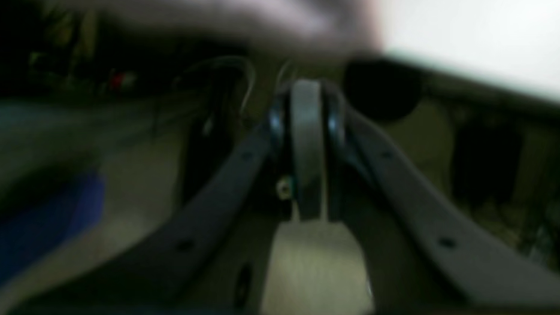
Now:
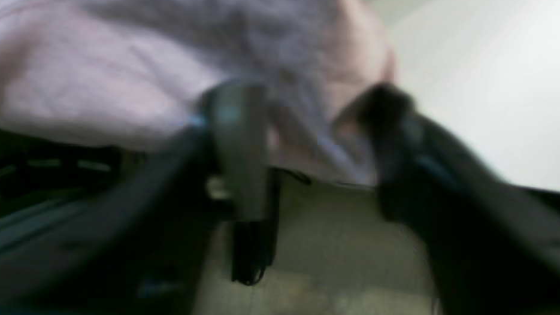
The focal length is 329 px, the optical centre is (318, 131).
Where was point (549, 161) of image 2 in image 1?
[494, 49]
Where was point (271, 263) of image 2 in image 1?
hidden
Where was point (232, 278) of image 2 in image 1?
hidden
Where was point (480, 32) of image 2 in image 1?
out of view
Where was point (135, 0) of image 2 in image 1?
out of view
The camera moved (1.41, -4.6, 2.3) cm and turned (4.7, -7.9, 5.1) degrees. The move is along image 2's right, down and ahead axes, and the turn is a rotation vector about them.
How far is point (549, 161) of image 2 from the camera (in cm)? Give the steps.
Match in image 1: (494, 49)
Lens distortion: small
Without the rotation = (494, 49) rotated by (-4.7, 7.9, -5.1) degrees = (545, 53)
Disparity in y = 53 - 161 = -108 px
Pixels from centre = 53 - 131 = -78 px
Depth = (focal length × move down - pixels from centre × move ahead) / disparity = (329 × (-4.6) - (-78) × 2.3) / (-108) = (-1513.4 - (-179.4)) / (-108) = -1334 / (-108) = 12.4 cm
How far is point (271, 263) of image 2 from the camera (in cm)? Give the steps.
Match in image 1: hidden, so can't triangulate
Estimated depth ≈ 90.9 cm
